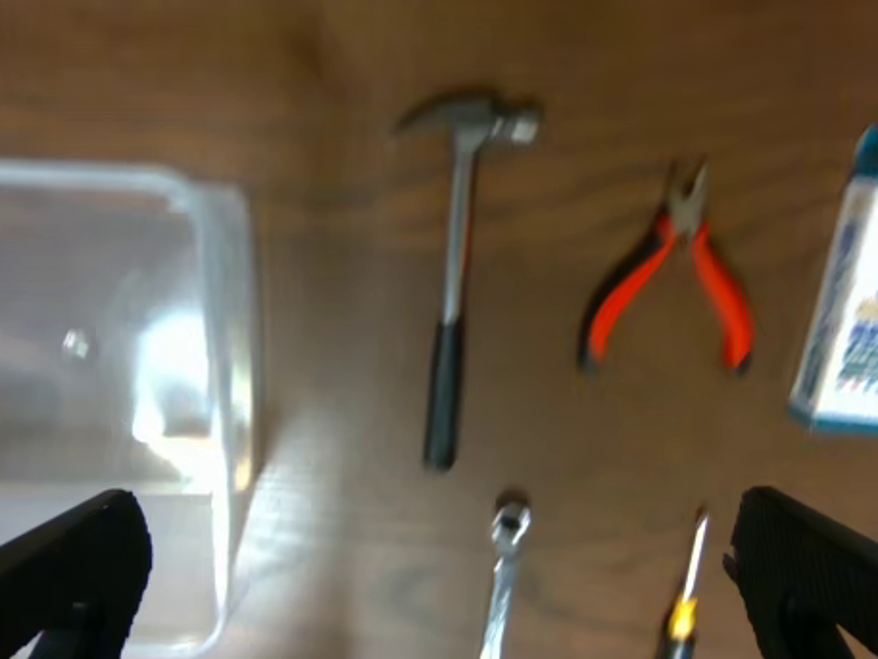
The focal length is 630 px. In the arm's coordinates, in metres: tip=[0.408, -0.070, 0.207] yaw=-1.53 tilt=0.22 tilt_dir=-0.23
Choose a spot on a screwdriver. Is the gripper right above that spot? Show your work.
Screwdriver: at (679, 629)
Spot straight below the gripper: (403, 287)
Error right in the picture ≈ 0.155 m
Error up in the picture ≈ -0.194 m
Picture right, in the arm's axes = (cos(yaw), sin(yaw)) = (cos(-1.53), sin(-1.53)) = (0.041, -0.999)
Picture up, in the arm's axes = (-sin(yaw), cos(yaw)) = (0.999, 0.041)
Move = error right × picture right + error up × picture up = 0.155 × (0.041, -0.999) + (-0.194) × (0.999, 0.041) = (-0.187, -0.163) m
Goal = tip + move = (0.408, -0.070) + (-0.187, -0.163) = (0.221, -0.233) m
Length of the move = √((-0.187)² + (-0.163)²) = 0.248 m
Lined up (within 0.02 m)? 0.248 ≥ 0.02, so no
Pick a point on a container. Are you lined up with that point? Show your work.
Container: at (39, 335)
Spot straight below the gripper: (403, 287)
Error right in the picture ≈ -0.181 m
Error up in the picture ≈ -0.025 m
Picture right, in the arm's axes = (cos(yaw), sin(yaw)) = (cos(-1.53), sin(-1.53)) = (0.041, -0.999)
Picture up, in the arm's axes = (-sin(yaw), cos(yaw)) = (0.999, 0.041)
Move = error right × picture right + error up × picture up = -0.181 × (0.041, -0.999) + (-0.025) × (0.999, 0.041) = (-0.032, 0.180) m
Goal = tip + move = (0.408, -0.070) + (-0.032, 0.180) = (0.376, 0.110) m
Length of the move = √((-0.032)² + 0.180²) = 0.183 m
Lined up (within 0.02 m)? 0.183 ≥ 0.02, so no
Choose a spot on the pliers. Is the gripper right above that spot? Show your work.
Pliers: at (679, 225)
Spot straight below the gripper: (403, 287)
Error right in the picture ≈ 0.129 m
Error up in the picture ≈ 0.033 m
Picture right, in the arm's axes = (cos(yaw), sin(yaw)) = (cos(-1.53), sin(-1.53)) = (0.041, -0.999)
Picture up, in the arm's axes = (-sin(yaw), cos(yaw)) = (0.999, 0.041)
Move = error right × picture right + error up × picture up = 0.129 × (0.041, -0.999) + 0.033 × (0.999, 0.041) = (0.038, -0.128) m
Goal = tip + move = (0.408, -0.070) + (0.038, -0.128) = (0.446, -0.198) m
Length of the move = √(0.038² + (-0.128)²) = 0.134 m
Lined up (within 0.02 m)? 0.134 ≥ 0.02, so no
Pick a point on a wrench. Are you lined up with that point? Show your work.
Wrench: at (513, 517)
Spot straight below the gripper: (403, 287)
Error right in the picture ≈ 0.059 m
Error up in the picture ≈ -0.126 m
Picture right, in the arm's axes = (cos(yaw), sin(yaw)) = (cos(-1.53), sin(-1.53)) = (0.041, -0.999)
Picture up, in the arm's axes = (-sin(yaw), cos(yaw)) = (0.999, 0.041)
Move = error right × picture right + error up × picture up = 0.059 × (0.041, -0.999) + (-0.126) × (0.999, 0.041) = (-0.123, -0.064) m
Goal = tip + move = (0.408, -0.070) + (-0.123, -0.064) = (0.285, -0.134) m
Length of the move = √((-0.123)² + (-0.064)²) = 0.139 m
Lined up (within 0.02 m)? 0.139 ≥ 0.02, so no
